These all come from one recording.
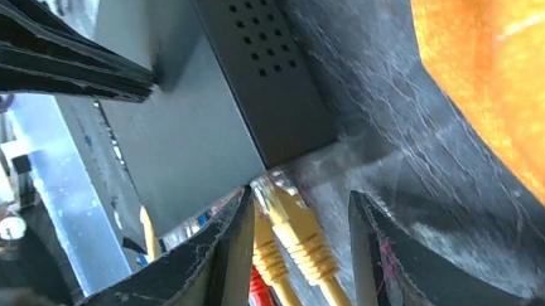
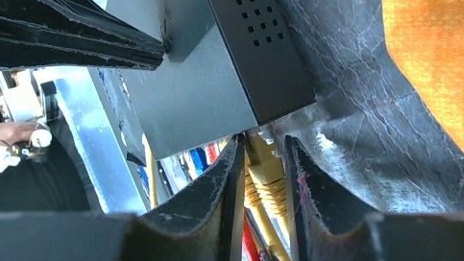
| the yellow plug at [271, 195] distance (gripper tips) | 0.019 meters |
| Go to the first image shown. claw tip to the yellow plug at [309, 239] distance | 0.011 meters |
